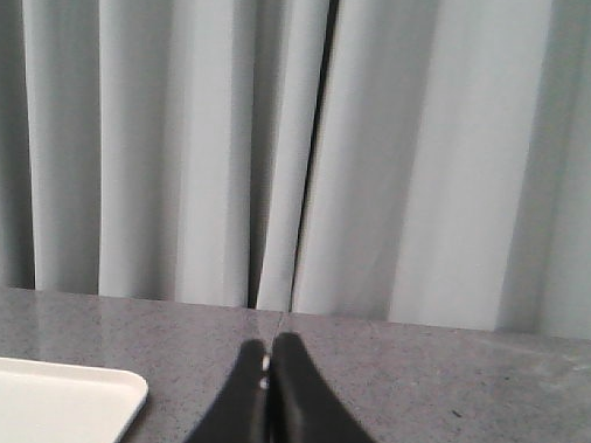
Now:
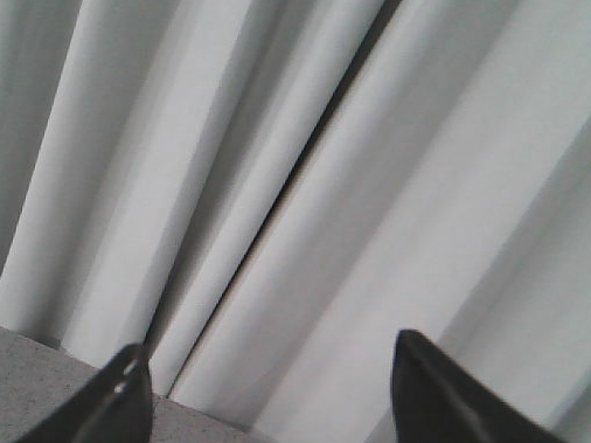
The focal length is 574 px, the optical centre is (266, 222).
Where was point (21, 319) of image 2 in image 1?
[130, 288]
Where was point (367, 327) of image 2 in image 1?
[457, 160]
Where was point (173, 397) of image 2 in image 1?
[297, 309]
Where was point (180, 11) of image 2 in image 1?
out of view
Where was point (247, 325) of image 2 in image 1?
[339, 200]
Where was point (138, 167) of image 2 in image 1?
[189, 83]
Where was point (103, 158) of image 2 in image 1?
[157, 93]
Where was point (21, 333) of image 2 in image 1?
[133, 297]
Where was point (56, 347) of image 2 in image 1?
[170, 299]
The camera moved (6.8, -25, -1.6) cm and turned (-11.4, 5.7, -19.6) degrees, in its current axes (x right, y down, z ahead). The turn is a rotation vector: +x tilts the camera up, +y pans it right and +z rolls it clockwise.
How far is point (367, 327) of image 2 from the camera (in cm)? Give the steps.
Match in image 1: (457, 160)
Lens distortion: small
Without the rotation = (457, 160) rotated by (11.4, -5.7, 19.6) degrees = (430, 106)
Disparity in y = 106 − 327 = -221 px
Pixels from centre = 106 − 222 = -116 px
Depth = (focal length × move down − pixels from centre × move ahead) / disparity = (574 × (-25) − (-116) × (-1.6)) / (-221) = (-14350 − 185.6) / (-221) = -14535.6 / (-221) = 65.8 cm
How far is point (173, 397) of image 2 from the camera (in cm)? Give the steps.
Match in image 1: (297, 309)
Lens distortion: small
Without the rotation = (297, 309) rotated by (11.4, -5.7, 19.6) degrees = (229, 192)
Disparity in y = 192 − 397 = -205 px
Pixels from centre = 192 − 222 = -30 px
Depth = (focal length × move down − pixels from centre × move ahead) / disparity = (574 × (-25) − (-30) × (-1.6)) / (-205) = (-14350 − 48) / (-205) = -14398 / (-205) = 70.2 cm
